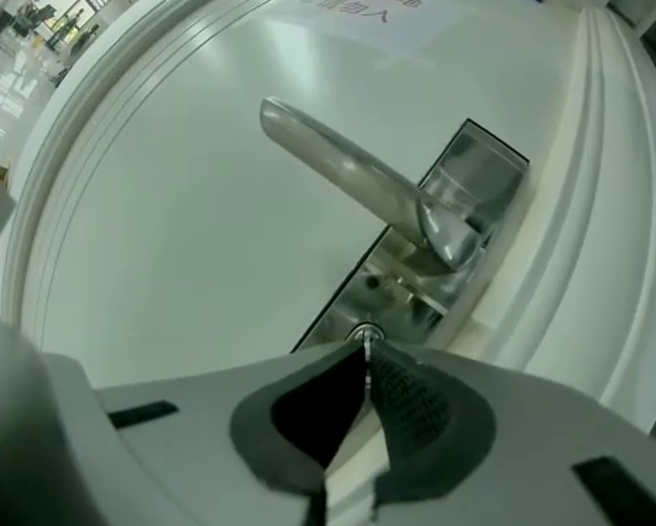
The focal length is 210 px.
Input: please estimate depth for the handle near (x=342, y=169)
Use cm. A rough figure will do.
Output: about 10 cm
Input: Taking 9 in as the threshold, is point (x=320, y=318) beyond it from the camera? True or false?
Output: false
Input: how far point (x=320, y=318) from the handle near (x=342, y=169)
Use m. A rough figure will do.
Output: about 0.10 m
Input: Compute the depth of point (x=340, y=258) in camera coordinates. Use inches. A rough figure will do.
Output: about 6 in
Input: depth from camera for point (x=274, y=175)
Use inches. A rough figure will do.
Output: about 7 in
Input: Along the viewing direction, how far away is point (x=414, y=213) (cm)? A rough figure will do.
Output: about 8 cm
